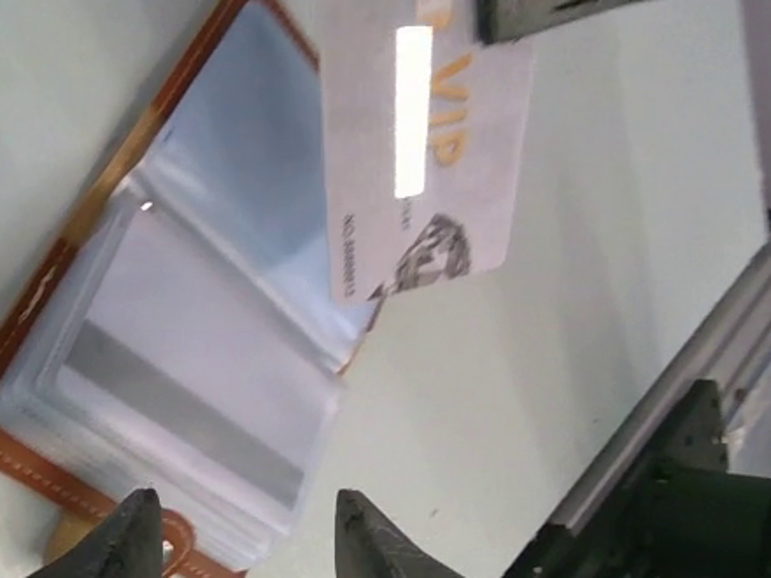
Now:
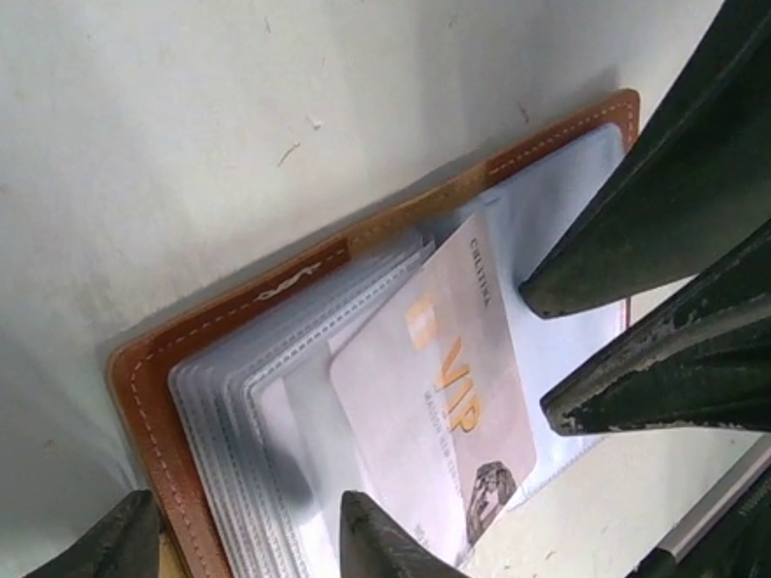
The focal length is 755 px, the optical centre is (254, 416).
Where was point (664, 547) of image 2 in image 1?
[559, 521]
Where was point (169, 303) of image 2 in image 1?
[32, 249]
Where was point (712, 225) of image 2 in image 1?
hidden
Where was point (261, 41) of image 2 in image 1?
[79, 65]
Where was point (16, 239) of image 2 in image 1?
out of view
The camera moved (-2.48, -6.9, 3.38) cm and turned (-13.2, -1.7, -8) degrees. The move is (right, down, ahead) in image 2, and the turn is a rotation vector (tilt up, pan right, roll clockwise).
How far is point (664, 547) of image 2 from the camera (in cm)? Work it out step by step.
Same point in image 1: (559, 521)
Lens distortion: small
Corrected for the turn = (559, 521) rotated by (13.2, 1.7, 8) degrees = (576, 390)
Parallax in y = 390 - 547 = -157 px
Pixels from centre = 390 - 416 = -26 px
Depth = (focal length · move down - pixels from centre · move ahead) / parallax = (755 · (-6.9) - (-26) · 3.38) / (-157) = (-5209.5 - (-87.88)) / (-157) = -5121.62 / (-157) = 32.6 cm
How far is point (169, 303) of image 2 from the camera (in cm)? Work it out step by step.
Same point in image 1: (32, 249)
Lens distortion: small
Corrected for the turn = (32, 249) rotated by (13.2, 1.7, 8) degrees = (78, 25)
Parallax in y = 25 - 303 = -278 px
Pixels from centre = 25 - 416 = -391 px
Depth = (focal length · move down - pixels from centre · move ahead) / parallax = (755 · (-6.9) - (-391) · 3.38) / (-278) = (-5209.5 - (-1321.58)) / (-278) = -3887.92 / (-278) = 14.0 cm
